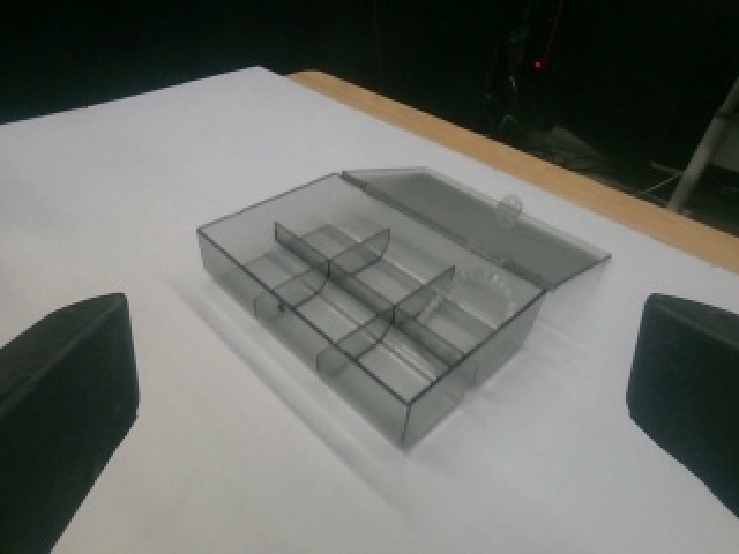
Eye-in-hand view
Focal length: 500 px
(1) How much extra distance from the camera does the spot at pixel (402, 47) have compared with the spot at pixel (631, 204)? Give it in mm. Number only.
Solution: 1155
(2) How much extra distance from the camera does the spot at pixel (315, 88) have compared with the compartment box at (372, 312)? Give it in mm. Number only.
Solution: 392
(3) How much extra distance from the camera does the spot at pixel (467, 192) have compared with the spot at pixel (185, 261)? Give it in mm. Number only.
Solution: 105
